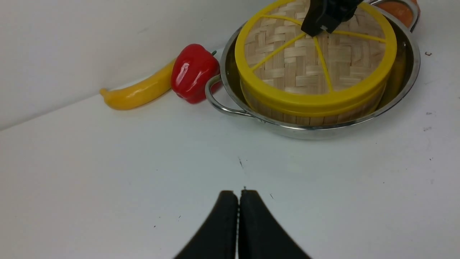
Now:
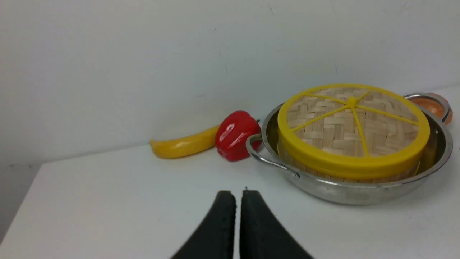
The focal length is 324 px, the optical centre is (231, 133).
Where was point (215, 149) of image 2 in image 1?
[173, 91]
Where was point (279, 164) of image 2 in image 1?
[243, 112]
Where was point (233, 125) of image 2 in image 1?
[188, 63]
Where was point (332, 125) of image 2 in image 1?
[294, 58]
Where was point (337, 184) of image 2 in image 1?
[302, 128]
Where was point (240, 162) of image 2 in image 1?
[203, 102]
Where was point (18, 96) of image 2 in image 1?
out of view
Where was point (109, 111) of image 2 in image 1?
[43, 70]
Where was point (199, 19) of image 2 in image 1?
out of view
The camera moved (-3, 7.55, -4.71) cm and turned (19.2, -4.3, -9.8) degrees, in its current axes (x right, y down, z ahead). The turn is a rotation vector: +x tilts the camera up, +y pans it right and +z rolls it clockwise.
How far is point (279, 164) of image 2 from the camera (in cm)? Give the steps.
Same point in image 1: (243, 112)
Lens distortion: small
Without the rotation = (243, 112) rotated by (-19.2, 4.3, 9.8) degrees = (262, 227)
Shift in y = 227 − 164 = 63 px
Pixels from centre = 227 − 133 = 94 px
Depth = (focal length × move down − pixels from centre × move ahead) ÷ shift = (324 × 7.55 − 94 × (-4.71)) ÷ 63 = (2446.2 − (-442.74)) ÷ 63 = 2888.94 ÷ 63 = 45.9 cm
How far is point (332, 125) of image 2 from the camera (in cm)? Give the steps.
Same point in image 1: (294, 58)
Lens distortion: small
Without the rotation = (294, 58) rotated by (-19.2, 4.3, 9.8) degrees = (321, 181)
Shift in y = 181 − 125 = 56 px
Pixels from centre = 181 − 133 = 48 px
Depth = (focal length × move down − pixels from centre × move ahead) ÷ shift = (324 × 7.55 − 48 × (-4.71)) ÷ 56 = (2446.2 − (-226.08)) ÷ 56 = 2672.28 ÷ 56 = 47.7 cm
